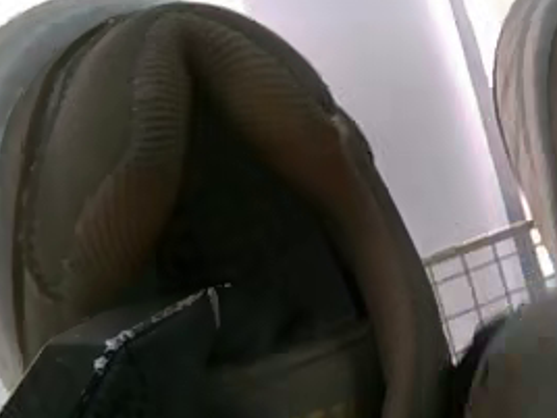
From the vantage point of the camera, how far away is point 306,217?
0.557 ft

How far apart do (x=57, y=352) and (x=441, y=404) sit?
108 mm

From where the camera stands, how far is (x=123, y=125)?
0.14m

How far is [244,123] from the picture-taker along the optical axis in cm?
14.8

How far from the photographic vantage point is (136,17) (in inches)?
6.09

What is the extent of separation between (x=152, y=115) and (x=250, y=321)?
5.4 centimetres

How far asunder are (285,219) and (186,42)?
0.04m

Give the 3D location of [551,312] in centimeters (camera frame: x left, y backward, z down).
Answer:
(-4.9, -14.1, 1.8)

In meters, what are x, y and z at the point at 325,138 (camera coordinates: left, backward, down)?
(-0.009, -0.151, -0.013)

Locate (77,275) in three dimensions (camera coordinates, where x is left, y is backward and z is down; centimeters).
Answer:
(3.3, -14.3, 1.1)

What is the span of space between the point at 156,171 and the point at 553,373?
0.07 meters

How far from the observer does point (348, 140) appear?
0.508 feet

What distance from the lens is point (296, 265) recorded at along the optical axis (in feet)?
0.57

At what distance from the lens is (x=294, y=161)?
15.4 cm

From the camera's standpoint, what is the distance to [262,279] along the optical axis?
17.1 centimetres

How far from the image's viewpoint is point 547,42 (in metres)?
0.25
